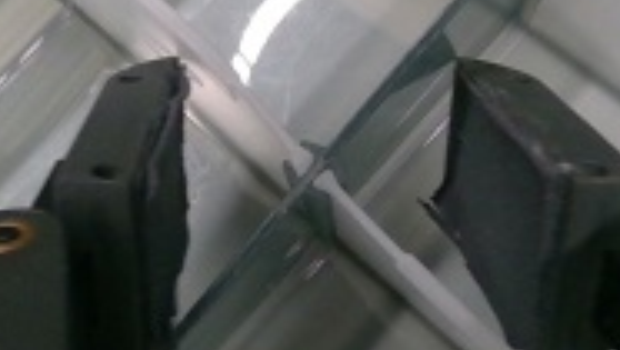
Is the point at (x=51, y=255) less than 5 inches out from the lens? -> yep
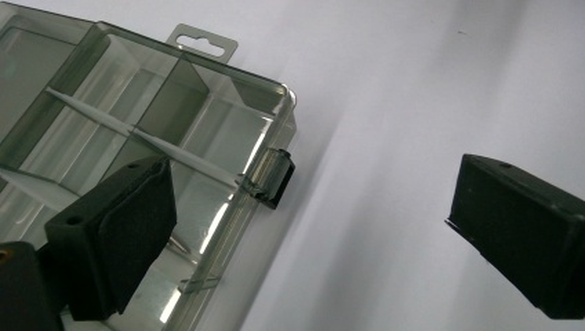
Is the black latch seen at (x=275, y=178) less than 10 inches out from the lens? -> yep
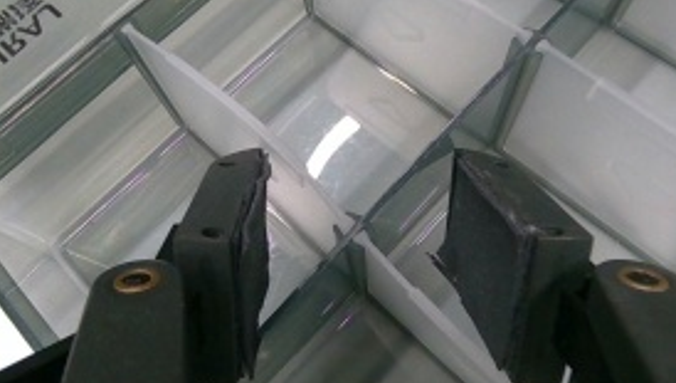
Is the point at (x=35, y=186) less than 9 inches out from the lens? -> yep
